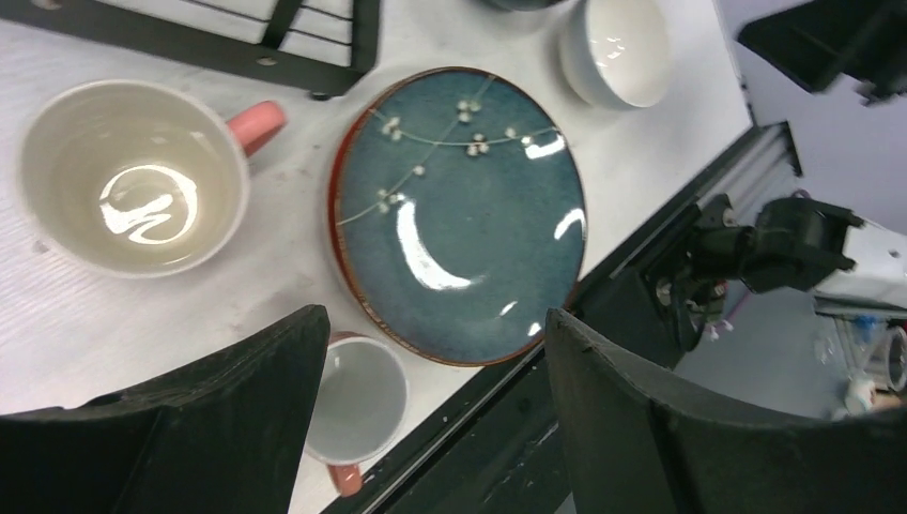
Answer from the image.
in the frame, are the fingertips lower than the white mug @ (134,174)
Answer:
Yes.
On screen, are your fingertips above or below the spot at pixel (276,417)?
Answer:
Above.
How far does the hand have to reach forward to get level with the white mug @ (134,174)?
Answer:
~129 millimetres.
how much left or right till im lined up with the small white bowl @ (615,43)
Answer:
164 millimetres right.
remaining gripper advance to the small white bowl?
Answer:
~376 millimetres.
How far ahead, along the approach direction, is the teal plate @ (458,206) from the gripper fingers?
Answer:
~170 millimetres.
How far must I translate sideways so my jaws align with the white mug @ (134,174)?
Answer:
184 millimetres left.
